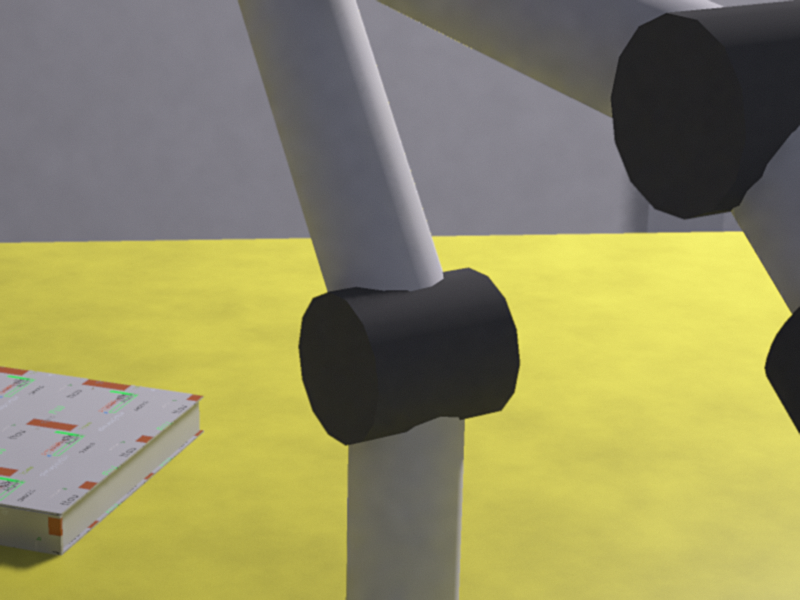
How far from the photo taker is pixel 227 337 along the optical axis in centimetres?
119.6

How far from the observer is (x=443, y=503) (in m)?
0.731

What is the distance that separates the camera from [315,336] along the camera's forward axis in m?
0.724

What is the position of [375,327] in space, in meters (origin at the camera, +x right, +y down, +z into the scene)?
(-0.009, 0.010, 0.694)

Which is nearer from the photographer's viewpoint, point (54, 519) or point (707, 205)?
point (707, 205)

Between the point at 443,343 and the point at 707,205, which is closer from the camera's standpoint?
the point at 707,205

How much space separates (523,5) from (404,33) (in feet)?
8.995

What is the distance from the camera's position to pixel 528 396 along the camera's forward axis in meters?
1.112

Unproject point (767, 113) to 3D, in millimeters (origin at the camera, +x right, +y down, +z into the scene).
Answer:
(99, -50, 521)

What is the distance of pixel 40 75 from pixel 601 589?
105.84 inches

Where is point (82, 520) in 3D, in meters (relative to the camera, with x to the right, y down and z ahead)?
(-0.151, 0.105, 0.924)

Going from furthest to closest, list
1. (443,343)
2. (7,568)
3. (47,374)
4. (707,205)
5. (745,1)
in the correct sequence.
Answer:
1. (745,1)
2. (47,374)
3. (7,568)
4. (443,343)
5. (707,205)

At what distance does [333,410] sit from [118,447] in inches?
11.01

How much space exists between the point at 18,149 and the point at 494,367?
2.854m

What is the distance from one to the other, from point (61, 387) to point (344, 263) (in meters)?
0.374

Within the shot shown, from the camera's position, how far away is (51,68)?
3410 millimetres

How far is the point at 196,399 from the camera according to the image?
1.038m

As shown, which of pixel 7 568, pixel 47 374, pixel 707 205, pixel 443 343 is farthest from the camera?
pixel 47 374

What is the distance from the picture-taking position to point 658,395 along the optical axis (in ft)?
3.669

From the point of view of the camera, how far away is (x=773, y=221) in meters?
0.526

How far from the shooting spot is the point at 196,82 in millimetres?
3391

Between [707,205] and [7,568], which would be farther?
[7,568]

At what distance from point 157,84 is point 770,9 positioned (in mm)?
2917
